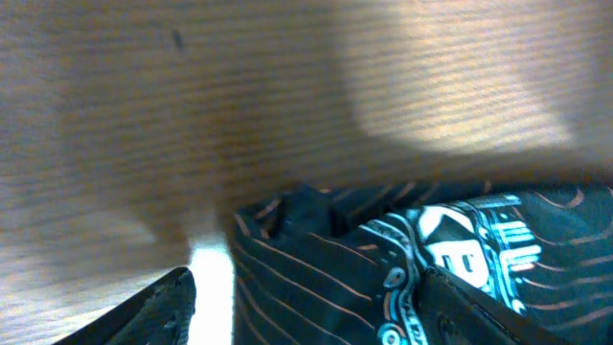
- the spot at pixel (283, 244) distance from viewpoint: 0.105 metres
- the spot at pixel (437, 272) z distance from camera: 0.088 metres
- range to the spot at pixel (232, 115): 0.100 metres
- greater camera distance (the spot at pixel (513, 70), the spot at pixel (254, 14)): the spot at pixel (513, 70)
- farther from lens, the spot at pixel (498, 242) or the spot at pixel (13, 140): the spot at pixel (498, 242)
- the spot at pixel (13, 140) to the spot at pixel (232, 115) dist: 0.060 metres
